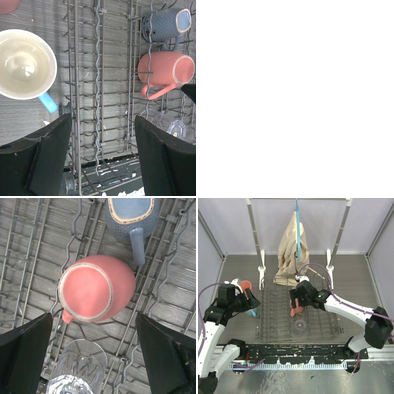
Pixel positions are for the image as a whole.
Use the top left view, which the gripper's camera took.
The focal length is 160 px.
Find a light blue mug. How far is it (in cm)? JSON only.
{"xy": [18, 65], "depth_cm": 27.0}
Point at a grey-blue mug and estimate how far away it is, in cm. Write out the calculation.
Location: (166, 25)
Endpoints: (141, 27), (188, 30)
Span in the image = sqrt((188 - 141)^2 + (30 - 27)^2) = 47 px
Real span ≈ 10.0 cm
Distance = focal length * real span / span in the image = 160 * 10.0 / 47 = 34.0 cm
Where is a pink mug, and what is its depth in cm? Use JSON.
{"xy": [164, 73], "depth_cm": 31.2}
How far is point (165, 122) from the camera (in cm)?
35.2
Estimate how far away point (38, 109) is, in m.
0.302
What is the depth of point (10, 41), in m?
0.192
